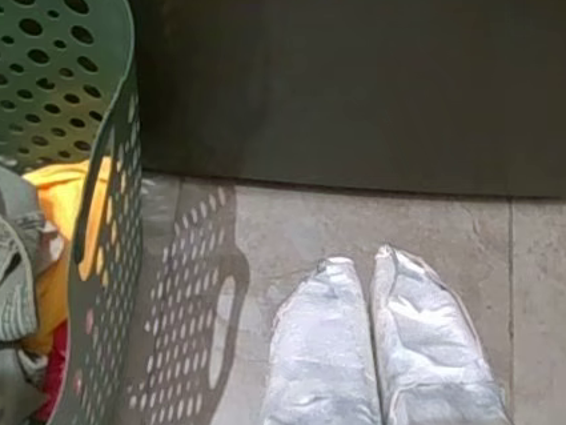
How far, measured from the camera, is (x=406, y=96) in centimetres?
72.8

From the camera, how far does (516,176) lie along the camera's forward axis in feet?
2.724

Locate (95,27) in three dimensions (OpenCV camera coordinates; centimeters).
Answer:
(-13.8, -13.4, 64.6)

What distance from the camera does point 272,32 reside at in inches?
26.37

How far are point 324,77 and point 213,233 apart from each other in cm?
22.0

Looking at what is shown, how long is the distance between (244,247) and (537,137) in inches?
11.65

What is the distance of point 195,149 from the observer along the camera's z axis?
82.9 centimetres

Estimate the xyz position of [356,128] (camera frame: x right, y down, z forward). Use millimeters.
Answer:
(65, -73, 772)

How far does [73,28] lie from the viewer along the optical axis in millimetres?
659

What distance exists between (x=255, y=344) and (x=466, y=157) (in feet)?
0.868

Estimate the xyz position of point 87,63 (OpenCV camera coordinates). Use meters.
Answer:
(-0.153, -0.115, 0.684)

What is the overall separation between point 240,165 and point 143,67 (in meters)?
0.161

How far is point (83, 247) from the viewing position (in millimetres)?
508

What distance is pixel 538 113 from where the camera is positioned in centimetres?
74.5

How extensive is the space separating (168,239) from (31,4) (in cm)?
28.5

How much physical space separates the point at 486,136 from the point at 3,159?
0.440 m

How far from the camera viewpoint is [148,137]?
82.8 centimetres

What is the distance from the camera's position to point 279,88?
2.395 feet
